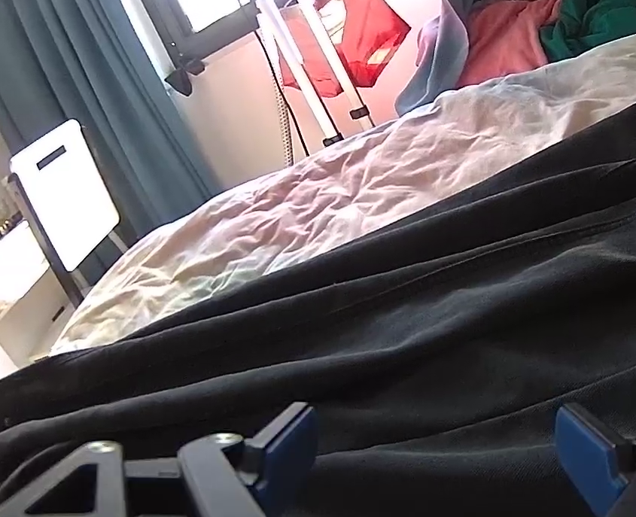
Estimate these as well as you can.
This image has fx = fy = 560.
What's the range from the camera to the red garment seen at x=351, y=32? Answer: 1.43 meters
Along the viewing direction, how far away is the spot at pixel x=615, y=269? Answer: 0.30 meters
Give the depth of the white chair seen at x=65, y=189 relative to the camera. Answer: 1.55 meters
